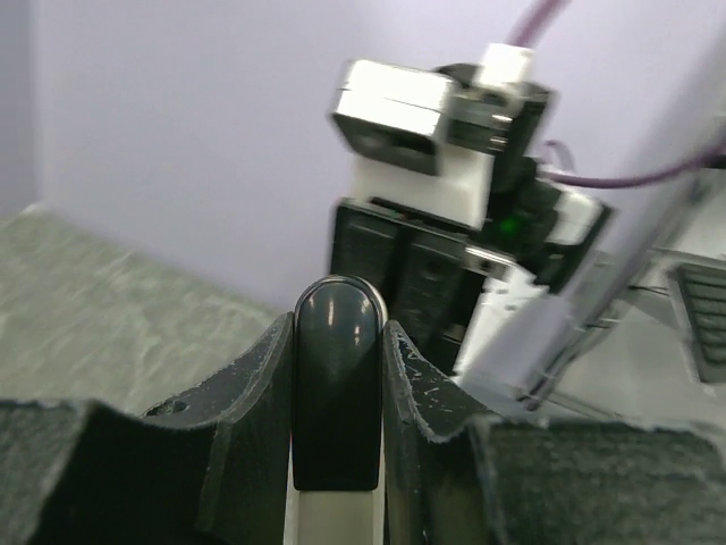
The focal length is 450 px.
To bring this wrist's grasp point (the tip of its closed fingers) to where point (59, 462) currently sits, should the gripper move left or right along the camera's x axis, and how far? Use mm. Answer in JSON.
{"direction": "left", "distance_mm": 16}

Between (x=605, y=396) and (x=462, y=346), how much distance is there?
2.851 ft

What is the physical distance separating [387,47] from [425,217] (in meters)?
0.520

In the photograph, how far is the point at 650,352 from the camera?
0.864 metres

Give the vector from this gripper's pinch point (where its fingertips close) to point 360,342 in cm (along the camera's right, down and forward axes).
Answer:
(0.6, 0.0, -3.1)

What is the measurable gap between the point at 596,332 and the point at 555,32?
17.87 inches

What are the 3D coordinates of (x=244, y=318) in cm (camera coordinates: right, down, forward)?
(-20.2, 7.4, 76.6)

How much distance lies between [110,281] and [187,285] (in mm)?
122

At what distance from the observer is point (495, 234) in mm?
285

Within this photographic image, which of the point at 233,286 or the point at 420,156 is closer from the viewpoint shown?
the point at 420,156

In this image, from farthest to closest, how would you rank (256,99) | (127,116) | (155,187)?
(155,187)
(127,116)
(256,99)

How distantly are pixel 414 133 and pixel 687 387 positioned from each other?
1.018 metres

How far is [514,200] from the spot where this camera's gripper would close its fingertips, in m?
0.172

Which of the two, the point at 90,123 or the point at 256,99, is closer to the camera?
the point at 256,99

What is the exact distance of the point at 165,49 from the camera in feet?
2.197

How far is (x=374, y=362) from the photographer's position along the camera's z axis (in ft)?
0.422

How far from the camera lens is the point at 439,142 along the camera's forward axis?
0.484 ft

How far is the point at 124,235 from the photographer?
33.21 inches

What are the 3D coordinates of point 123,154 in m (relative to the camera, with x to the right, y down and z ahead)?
(-0.415, -0.209, 0.766)

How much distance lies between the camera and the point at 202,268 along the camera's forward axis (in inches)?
33.20

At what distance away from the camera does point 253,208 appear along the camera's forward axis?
0.765 metres

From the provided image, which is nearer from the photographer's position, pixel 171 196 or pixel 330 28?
pixel 330 28

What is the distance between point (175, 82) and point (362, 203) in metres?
0.644

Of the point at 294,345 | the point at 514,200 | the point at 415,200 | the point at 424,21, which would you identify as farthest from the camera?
the point at 424,21

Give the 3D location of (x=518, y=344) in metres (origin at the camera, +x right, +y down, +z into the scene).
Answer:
(0.286, 0.126, 0.805)

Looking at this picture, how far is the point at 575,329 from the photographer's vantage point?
0.735 metres

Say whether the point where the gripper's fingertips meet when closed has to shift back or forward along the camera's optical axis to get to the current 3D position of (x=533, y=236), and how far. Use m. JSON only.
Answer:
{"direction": "forward", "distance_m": 0.137}
